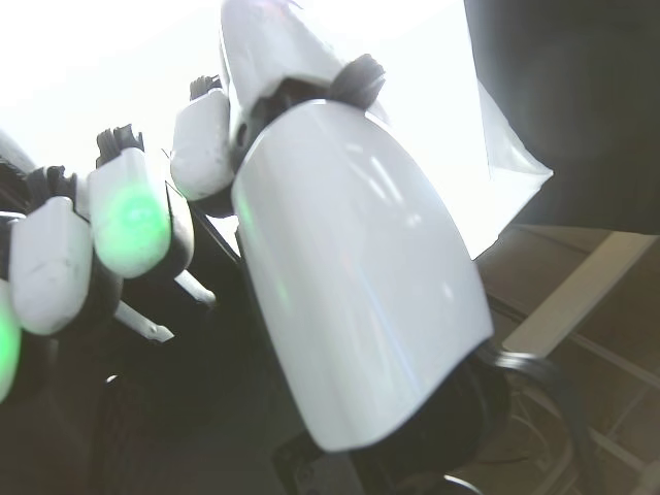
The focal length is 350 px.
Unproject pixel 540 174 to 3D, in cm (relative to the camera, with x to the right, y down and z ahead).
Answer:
(36.4, -18.8, 61.9)

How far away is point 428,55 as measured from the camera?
455 millimetres

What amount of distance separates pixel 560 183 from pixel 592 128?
0.11 metres

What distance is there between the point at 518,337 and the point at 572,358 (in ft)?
0.98

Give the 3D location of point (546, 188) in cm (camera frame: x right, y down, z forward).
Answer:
(40.4, -17.7, 67.0)

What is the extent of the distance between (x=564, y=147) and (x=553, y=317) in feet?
4.37

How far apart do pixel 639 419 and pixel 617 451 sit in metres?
0.18

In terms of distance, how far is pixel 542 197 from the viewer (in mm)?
693

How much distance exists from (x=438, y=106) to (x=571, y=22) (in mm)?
207

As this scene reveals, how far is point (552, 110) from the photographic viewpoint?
21.74 inches

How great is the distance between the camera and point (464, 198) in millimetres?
613

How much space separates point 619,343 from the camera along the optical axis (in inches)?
64.77

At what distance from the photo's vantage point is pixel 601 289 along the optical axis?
5.476ft

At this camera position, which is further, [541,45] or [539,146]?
[539,146]

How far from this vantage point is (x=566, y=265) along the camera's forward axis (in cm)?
182.0

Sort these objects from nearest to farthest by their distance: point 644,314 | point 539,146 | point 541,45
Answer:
1. point 541,45
2. point 539,146
3. point 644,314

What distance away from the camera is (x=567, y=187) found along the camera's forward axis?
0.67 metres

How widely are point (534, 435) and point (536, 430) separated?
0.093 ft

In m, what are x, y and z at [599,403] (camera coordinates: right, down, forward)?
(1.248, 0.618, 1.615)

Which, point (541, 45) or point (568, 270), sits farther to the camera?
point (568, 270)

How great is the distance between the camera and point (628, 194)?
697mm

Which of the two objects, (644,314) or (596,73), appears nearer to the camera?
(596,73)

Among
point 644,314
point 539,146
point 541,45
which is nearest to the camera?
point 541,45
